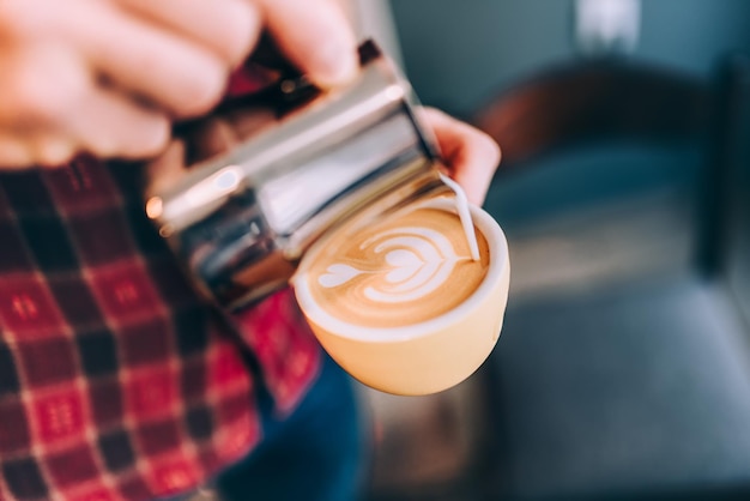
In the actual world, the stainless steel milk pitcher at (294, 181) is how far from the coffee cup at (406, 295)?
0.071 metres
Estimate the distance from the camera to the cream colored cup at (424, 339).
0.418 metres
Checking: how far is the cream colored cup at (424, 339) from the spot at pixel (212, 22)?
0.166 metres
Checking: how far is the spot at pixel (446, 170) from the spot at pixel (140, 84)?
0.143 metres
I want to know how far the stainless steel milk pitcher is from the camera.
0.449 metres
Find the distance between the coffee cup at (406, 295) and the camera.
0.446 metres
